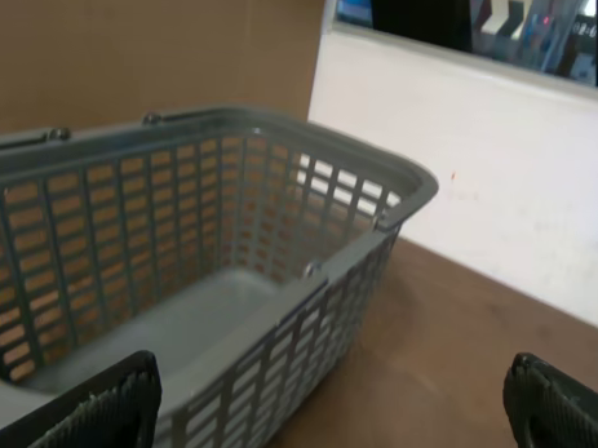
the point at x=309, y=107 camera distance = 0.922 metres
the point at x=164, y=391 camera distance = 0.177 metres
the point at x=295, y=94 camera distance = 0.856 metres
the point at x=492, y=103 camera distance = 0.712 metres
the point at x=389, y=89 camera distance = 0.817 metres
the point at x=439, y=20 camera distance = 0.762 metres
